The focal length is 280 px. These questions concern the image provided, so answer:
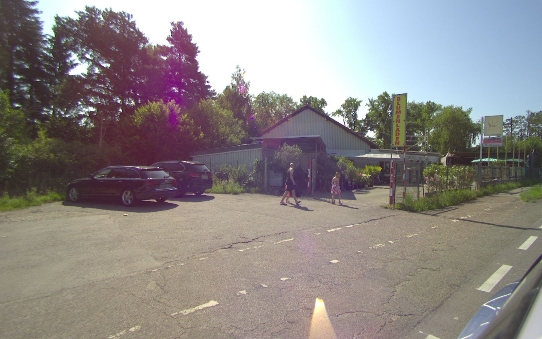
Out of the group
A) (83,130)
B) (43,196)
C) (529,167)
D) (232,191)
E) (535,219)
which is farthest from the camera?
(529,167)

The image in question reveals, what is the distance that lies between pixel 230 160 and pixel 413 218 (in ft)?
43.4

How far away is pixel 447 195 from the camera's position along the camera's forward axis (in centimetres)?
1294

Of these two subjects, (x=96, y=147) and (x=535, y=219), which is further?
(x=96, y=147)

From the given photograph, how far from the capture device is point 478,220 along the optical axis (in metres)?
8.52

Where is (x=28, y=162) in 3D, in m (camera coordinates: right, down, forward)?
(-10.17, -0.15, 11.92)

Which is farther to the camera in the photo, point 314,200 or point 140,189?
point 314,200

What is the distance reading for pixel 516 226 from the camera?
24.5 feet

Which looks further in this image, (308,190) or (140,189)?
(308,190)

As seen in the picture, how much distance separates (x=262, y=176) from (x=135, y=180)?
10239mm

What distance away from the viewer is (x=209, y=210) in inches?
388

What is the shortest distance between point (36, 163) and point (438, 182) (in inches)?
766

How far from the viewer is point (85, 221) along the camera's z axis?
7.58 m

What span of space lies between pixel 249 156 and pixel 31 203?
12.0 metres

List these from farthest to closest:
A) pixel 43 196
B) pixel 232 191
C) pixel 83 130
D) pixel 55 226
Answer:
pixel 83 130 > pixel 232 191 > pixel 43 196 > pixel 55 226

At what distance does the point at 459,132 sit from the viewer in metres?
45.6

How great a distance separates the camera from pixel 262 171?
1748 cm

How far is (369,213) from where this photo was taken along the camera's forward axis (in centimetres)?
975

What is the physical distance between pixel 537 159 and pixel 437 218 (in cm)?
4000

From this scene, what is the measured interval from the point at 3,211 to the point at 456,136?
177 feet

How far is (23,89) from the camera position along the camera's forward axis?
32.5 meters

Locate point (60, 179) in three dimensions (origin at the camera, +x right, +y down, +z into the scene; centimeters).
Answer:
(-963, 60, 1306)

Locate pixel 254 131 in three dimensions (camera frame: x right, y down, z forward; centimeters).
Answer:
(-177, -465, 3878)
